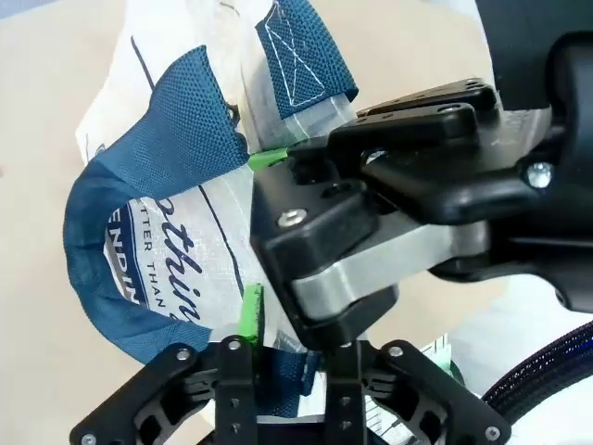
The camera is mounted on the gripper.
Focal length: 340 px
the spot at 29,355 camera depth: 28.5 cm
distance camera to the spot at 322,113: 11.3 cm
depth at the spot at 386,158: 8.2 cm
foreground pick, the spot at 95,381 vs the spot at 258,312: the spot at 258,312
3D dist the spot at 386,158 to the spot at 484,413: 7.3 cm
